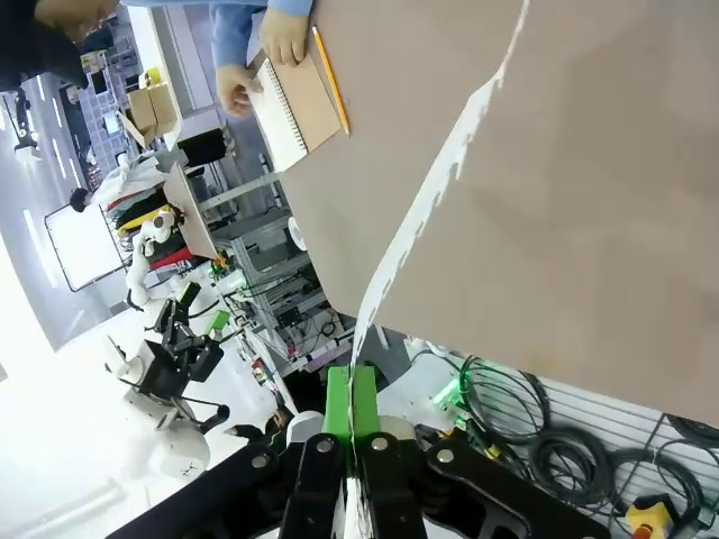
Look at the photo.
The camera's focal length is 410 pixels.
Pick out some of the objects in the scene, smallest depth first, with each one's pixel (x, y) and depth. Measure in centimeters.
1. cardboard box: [153, 111], 155.7 cm
2. whiteboard: [83, 243], 388.0 cm

